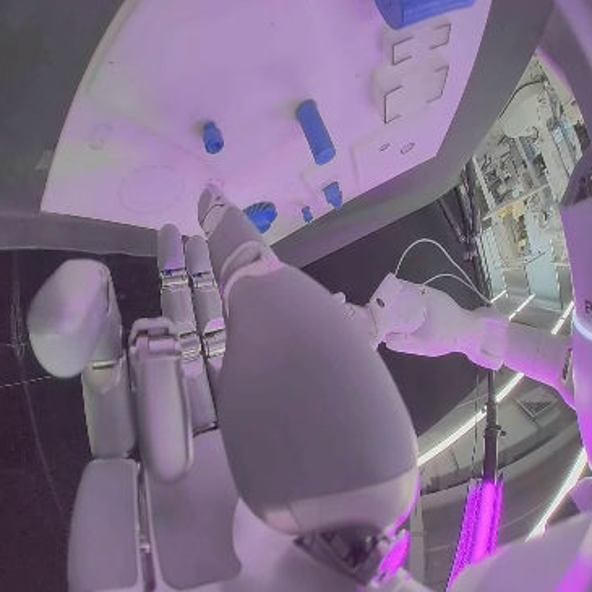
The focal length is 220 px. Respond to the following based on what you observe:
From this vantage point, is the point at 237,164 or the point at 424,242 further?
the point at 424,242

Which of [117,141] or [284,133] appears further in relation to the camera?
[284,133]

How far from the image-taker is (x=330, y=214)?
18.16 inches

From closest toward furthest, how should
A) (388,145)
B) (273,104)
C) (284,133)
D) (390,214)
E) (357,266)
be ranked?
(273,104), (284,133), (388,145), (390,214), (357,266)

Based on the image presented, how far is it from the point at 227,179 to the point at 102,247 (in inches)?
6.70

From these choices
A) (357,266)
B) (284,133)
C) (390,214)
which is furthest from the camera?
(357,266)

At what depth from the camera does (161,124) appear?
4.50 inches

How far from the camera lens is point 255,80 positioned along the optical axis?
0.395 feet

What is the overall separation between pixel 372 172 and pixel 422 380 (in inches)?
39.00

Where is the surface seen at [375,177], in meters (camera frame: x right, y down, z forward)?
(0.136, -0.154, 0.337)

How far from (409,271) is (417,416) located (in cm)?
65.6

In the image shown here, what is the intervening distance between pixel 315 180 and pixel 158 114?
206 mm

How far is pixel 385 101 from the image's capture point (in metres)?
0.16

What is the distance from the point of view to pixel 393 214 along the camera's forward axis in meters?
0.67

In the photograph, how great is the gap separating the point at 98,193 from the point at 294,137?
0.610ft

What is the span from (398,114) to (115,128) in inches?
9.35

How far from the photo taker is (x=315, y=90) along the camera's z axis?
0.15 meters

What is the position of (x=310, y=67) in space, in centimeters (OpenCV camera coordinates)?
(1.6, -13.1, 12.7)

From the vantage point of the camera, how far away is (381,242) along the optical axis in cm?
79.4

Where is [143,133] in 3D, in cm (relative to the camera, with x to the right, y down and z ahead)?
(-10.4, -9.4, 11.4)

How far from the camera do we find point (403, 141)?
25.4cm

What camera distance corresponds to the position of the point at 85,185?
0.12 metres

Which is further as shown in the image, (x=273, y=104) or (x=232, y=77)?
(x=273, y=104)
